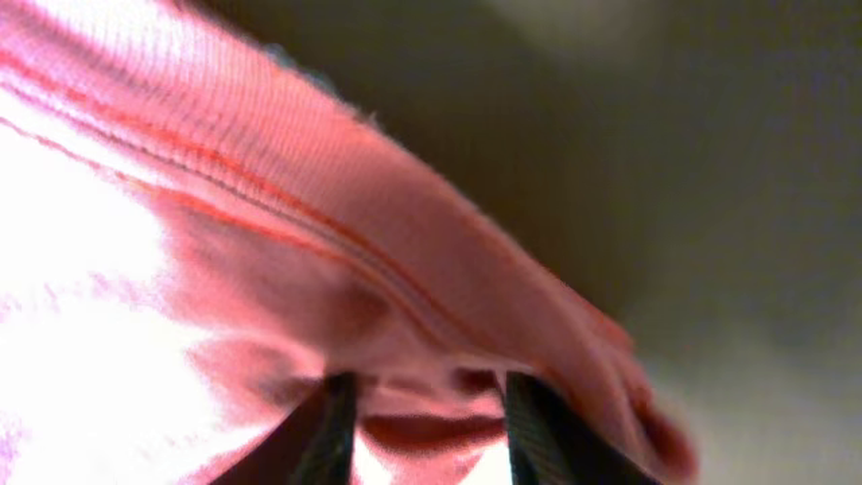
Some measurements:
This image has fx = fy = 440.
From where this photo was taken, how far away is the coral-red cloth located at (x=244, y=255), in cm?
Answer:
9.3 centimeters
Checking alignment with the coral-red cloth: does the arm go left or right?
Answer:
left
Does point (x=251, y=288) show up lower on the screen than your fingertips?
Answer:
no
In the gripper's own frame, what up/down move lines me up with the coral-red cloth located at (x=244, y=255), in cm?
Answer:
3.0 centimeters up
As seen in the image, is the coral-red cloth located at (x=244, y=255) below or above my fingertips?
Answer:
above
